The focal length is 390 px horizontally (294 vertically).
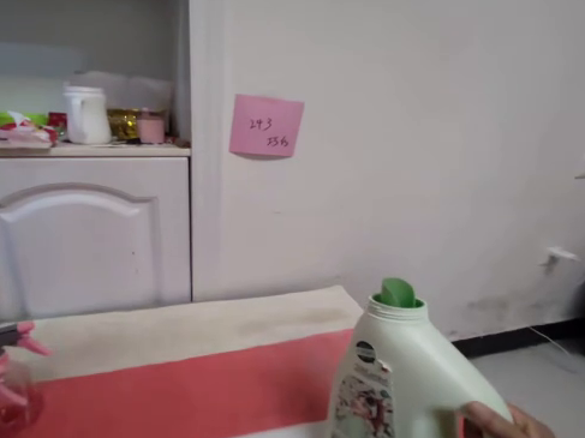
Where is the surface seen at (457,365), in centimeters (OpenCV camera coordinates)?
(14.8, 17.8, 37.5)

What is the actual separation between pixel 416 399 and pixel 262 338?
0.399m

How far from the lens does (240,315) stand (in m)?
0.777

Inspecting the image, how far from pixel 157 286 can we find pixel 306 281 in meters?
0.354

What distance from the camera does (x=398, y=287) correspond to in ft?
1.350

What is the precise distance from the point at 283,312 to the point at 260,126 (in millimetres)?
491

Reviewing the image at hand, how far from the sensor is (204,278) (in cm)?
83.8

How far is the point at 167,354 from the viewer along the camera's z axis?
66.6cm

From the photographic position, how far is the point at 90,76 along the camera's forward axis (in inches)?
31.08

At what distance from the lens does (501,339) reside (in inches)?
61.99

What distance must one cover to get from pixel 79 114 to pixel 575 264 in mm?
1573

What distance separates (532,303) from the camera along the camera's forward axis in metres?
1.403

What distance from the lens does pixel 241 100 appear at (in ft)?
2.285

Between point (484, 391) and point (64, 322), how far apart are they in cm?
68.7

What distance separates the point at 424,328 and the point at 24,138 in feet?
2.172

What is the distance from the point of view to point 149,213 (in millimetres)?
725

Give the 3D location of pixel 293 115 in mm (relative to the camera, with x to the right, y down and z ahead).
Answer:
(-4, -260, 742)

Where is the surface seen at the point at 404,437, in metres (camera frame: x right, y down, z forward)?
(0.100, 0.268, 0.375)
